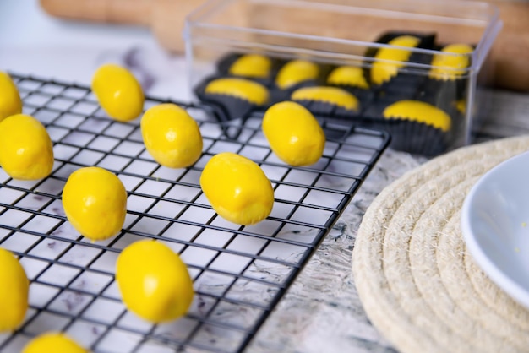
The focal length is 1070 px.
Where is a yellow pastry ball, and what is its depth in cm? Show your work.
Position in the image: (154, 281)
Edges: (128, 246), (178, 317)
Span in pixels = sqrt((178 - 128)^2 + (317 - 246)^2) = 87 px
True span: about 3.1 cm
Distance from the camera = focal length * true span / span in pixels = 1070 * 3.1 / 87 = 38.1 cm
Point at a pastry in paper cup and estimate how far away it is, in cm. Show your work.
Position in the image: (234, 96)
Edges: (196, 92), (268, 100)
Span in pixels = sqrt((268 - 196)^2 + (100 - 92)^2) = 72 px
True span: about 3.6 cm
Distance from the camera = focal length * true span / span in pixels = 1070 * 3.6 / 72 = 53.5 cm
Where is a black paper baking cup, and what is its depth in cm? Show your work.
Position in the image: (409, 130)
Edges: (356, 116), (452, 143)
Span in pixels = sqrt((452 - 356)^2 + (143 - 116)^2) = 100 px
True span: about 4.8 cm
Distance from the camera = focal length * true span / span in pixels = 1070 * 4.8 / 100 = 51.4 cm
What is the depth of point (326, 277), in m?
0.43
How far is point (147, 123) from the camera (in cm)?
46.7
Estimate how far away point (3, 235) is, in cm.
44.1
